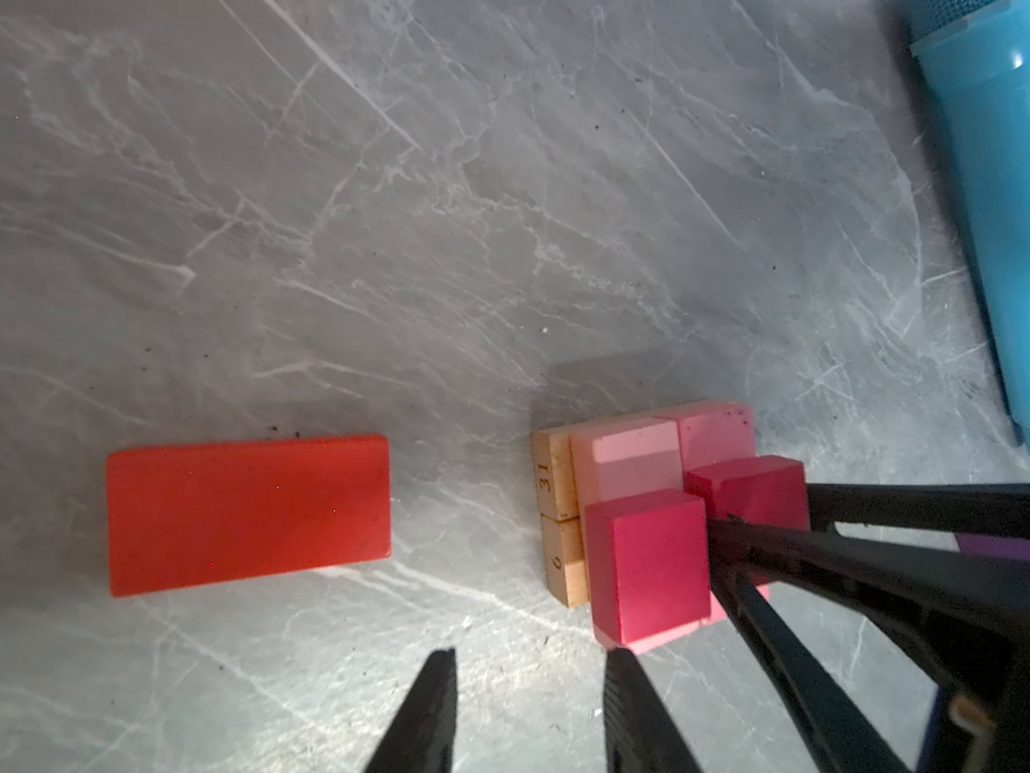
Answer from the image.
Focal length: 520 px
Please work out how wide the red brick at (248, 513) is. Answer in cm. It's about 3.0 centimetres across.
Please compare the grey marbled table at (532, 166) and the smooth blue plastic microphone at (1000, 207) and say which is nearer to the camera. Closer: the grey marbled table
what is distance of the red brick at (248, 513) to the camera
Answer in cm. Looks like 12.4 centimetres.
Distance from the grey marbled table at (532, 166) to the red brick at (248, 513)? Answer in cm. Best guess: 12.5 centimetres.
